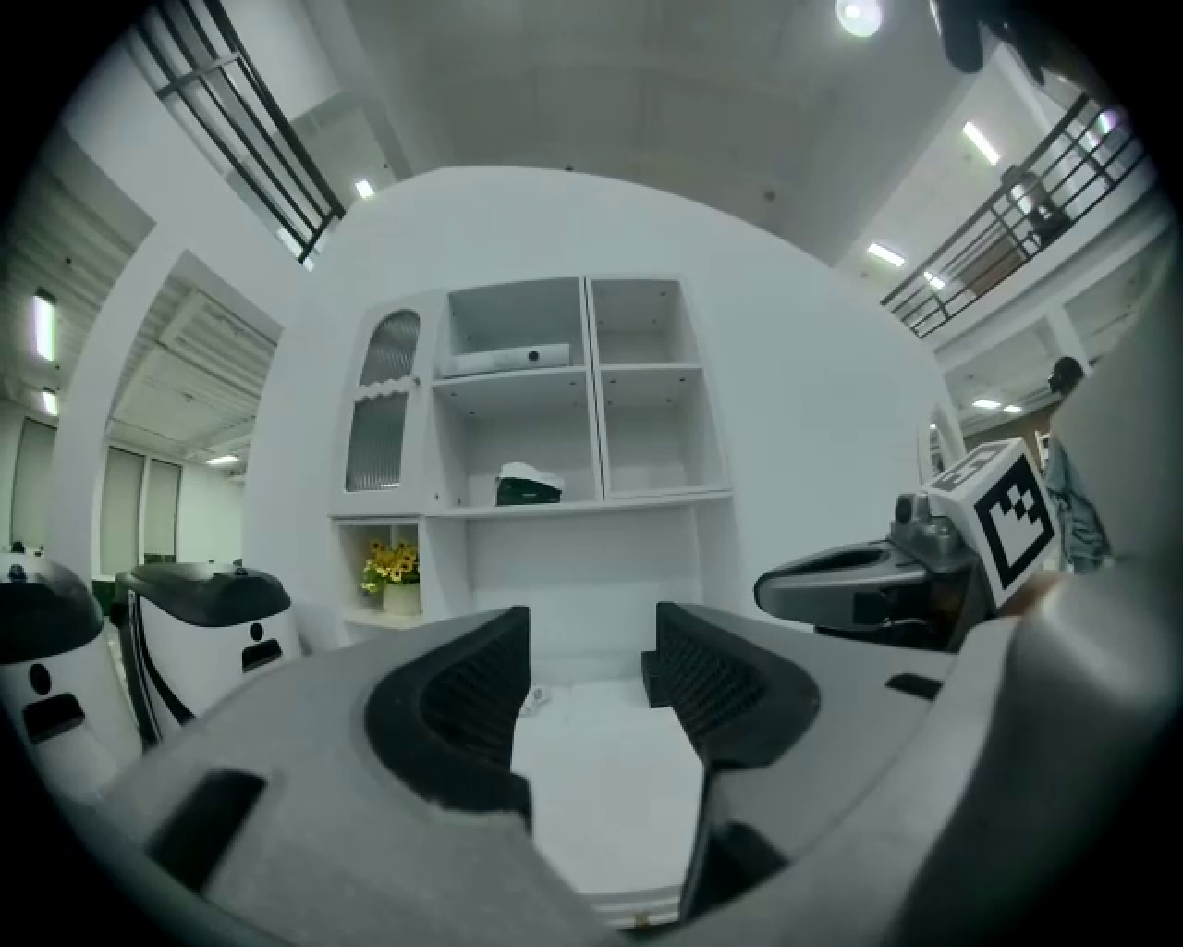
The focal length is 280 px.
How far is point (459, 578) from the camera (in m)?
0.70
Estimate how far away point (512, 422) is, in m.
0.86
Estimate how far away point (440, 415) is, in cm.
67.0
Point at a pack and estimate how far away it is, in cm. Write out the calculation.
Pixel: (525, 487)
Endpoints: (496, 483), (562, 483)
Span in pixels = 562 - 496 = 66 px
Physical span ≈ 15.1 cm
Depth = focal length · physical span / span in pixels = 280 · 15.1 / 66 = 64.1 cm
